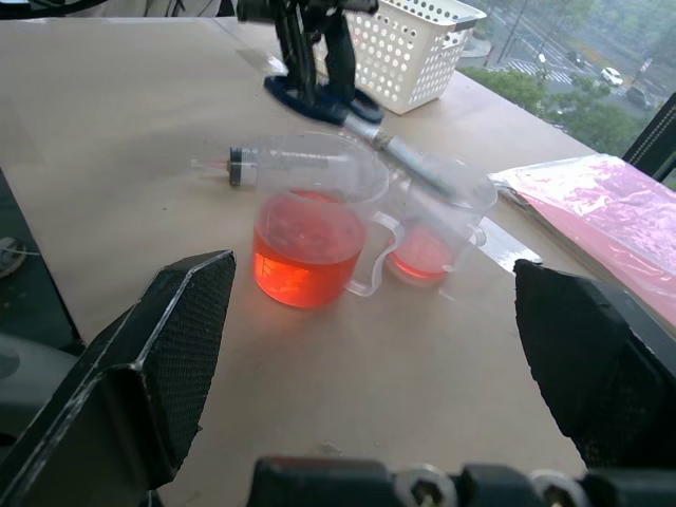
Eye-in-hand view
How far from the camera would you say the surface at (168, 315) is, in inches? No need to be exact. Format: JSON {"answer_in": 3}
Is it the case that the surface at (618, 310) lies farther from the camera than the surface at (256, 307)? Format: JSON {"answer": false}
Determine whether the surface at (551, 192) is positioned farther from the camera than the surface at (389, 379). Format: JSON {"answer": true}
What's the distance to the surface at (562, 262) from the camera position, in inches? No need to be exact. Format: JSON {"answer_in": 17}
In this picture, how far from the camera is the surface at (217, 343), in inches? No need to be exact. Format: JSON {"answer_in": 4}
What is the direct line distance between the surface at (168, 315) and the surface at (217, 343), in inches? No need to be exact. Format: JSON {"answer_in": 1}
